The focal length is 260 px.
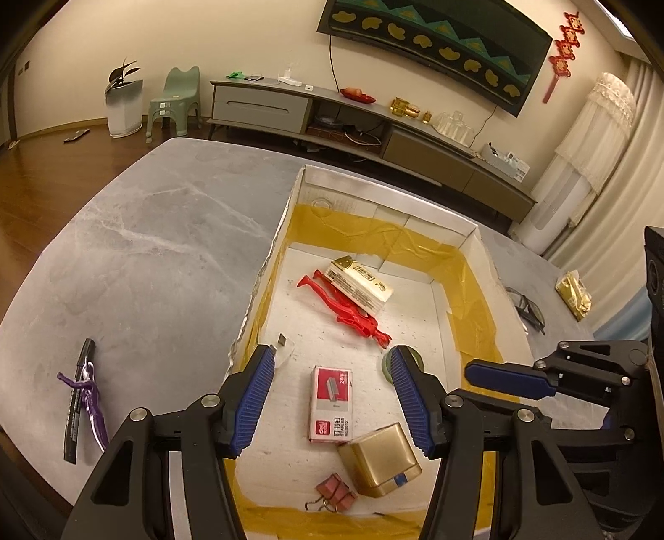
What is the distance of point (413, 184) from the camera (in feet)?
5.162

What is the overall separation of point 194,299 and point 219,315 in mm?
35

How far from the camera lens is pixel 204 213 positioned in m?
0.347

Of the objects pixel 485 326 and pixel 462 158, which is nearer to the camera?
pixel 485 326

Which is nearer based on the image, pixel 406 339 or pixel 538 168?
pixel 406 339

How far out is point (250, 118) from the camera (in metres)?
1.322

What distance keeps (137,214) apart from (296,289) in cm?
28.3

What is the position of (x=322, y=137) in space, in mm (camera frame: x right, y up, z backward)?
(-56, 800, -1420)

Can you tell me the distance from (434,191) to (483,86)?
854mm

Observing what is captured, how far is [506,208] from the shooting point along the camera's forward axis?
1.484 m

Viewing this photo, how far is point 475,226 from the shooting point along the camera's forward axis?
0.929ft

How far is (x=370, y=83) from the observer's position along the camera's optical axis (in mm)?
1360

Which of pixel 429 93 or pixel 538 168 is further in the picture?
pixel 538 168

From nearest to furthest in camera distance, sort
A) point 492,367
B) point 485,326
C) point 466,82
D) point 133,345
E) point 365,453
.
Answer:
1. point 492,367
2. point 365,453
3. point 133,345
4. point 485,326
5. point 466,82

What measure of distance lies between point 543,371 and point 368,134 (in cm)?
172.1

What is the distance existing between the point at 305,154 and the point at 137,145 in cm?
123.8

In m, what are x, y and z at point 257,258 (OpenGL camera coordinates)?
(-0.094, 0.015, -0.317)

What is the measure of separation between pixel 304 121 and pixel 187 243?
1322 mm

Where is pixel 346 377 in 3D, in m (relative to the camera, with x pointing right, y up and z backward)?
(0.013, -0.100, -0.227)

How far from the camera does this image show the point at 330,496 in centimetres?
15.2

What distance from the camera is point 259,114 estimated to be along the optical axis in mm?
1300

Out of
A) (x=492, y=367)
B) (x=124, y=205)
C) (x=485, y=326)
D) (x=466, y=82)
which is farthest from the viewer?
(x=466, y=82)

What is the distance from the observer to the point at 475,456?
0.048 metres
